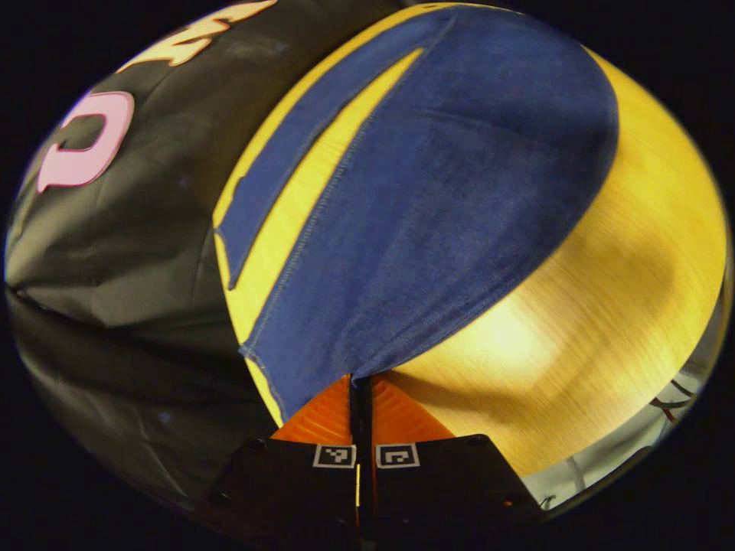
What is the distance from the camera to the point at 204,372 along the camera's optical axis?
446 mm

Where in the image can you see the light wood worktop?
(596, 307)

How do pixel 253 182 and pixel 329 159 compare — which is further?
pixel 253 182

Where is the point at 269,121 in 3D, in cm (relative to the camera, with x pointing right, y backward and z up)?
(-24.1, -46.1, 44.0)

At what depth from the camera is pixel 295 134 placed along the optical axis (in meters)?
0.301

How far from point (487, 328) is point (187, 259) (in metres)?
0.789

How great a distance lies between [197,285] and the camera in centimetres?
61.1

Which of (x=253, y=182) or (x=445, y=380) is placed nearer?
(x=445, y=380)

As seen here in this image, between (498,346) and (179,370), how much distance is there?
629mm

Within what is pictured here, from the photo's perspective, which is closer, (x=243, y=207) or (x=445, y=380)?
(x=445, y=380)

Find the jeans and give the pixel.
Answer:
[426, 206]

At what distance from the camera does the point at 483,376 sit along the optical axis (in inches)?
4.23

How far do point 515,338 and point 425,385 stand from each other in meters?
0.060

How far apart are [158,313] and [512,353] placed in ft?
2.411

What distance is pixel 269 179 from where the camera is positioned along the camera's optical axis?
316mm

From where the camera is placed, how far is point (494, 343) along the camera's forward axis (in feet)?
0.354

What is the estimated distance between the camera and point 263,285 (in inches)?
10.62

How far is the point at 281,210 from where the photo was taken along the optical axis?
276 mm

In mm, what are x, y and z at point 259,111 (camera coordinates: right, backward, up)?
(-281, -458, 493)
